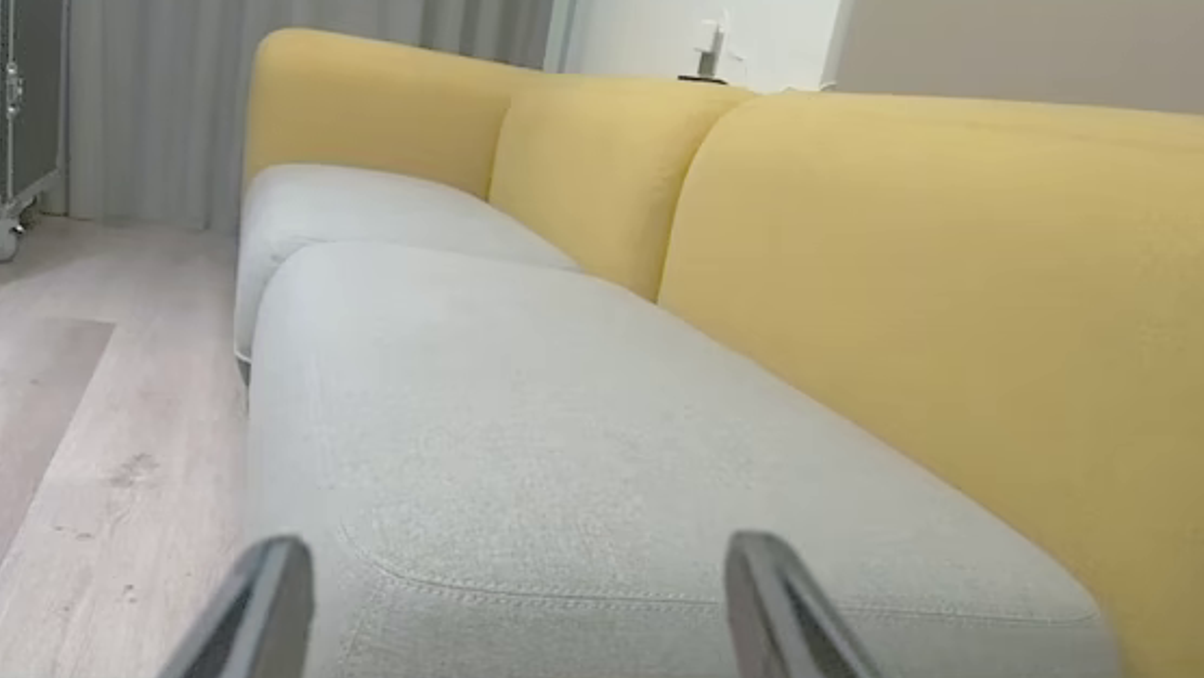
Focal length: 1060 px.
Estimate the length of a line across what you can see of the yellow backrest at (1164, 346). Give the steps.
True span ≈ 43.0 cm
Edge pixels: (1125, 660), (1194, 118)
Span in the image = sqrt((1194 - 1125)^2 + (660 - 118)^2) = 546 px
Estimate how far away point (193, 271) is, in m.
2.764
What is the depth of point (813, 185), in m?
1.265
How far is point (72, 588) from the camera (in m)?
1.153
